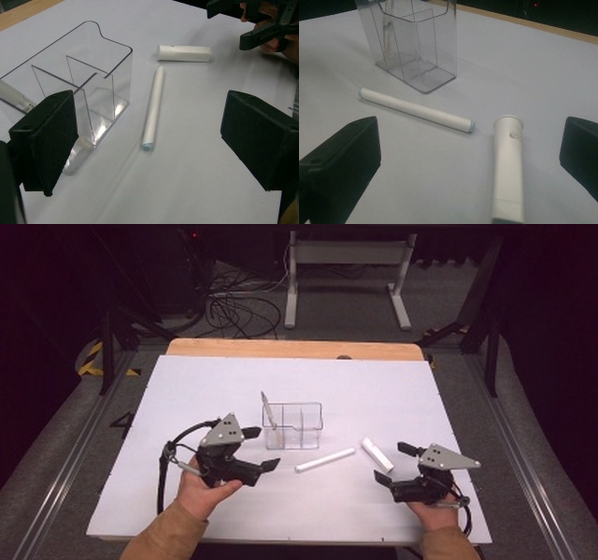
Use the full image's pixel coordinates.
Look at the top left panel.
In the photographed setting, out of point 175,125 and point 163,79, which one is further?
point 163,79

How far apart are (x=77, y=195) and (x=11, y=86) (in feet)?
0.399

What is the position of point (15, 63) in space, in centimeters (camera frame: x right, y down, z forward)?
(-21.9, -8.0, 31.5)

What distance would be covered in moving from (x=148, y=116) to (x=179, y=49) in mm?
144

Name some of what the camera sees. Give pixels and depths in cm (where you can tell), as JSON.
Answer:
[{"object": "cap", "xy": [183, 53], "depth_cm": 33.8}, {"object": "barrel", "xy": [152, 107], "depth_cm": 26.9}, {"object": "organizer", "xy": [77, 79]}]

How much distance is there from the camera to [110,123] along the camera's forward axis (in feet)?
0.820

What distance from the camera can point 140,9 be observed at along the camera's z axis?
1.509ft

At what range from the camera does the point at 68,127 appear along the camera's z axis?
0.307 ft

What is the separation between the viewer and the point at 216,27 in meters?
0.434

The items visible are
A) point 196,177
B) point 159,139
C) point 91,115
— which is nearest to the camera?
point 91,115

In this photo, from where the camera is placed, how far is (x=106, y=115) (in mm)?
227

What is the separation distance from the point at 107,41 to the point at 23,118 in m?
0.174

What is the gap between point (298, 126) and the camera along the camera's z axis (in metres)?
0.075

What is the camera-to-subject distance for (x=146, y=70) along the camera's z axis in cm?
33.1

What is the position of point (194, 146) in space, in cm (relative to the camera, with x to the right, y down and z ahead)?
(5.5, 4.2, 25.2)

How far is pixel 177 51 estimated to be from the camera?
33.6cm

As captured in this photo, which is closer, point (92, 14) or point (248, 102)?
point (248, 102)

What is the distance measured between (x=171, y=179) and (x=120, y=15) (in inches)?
14.43
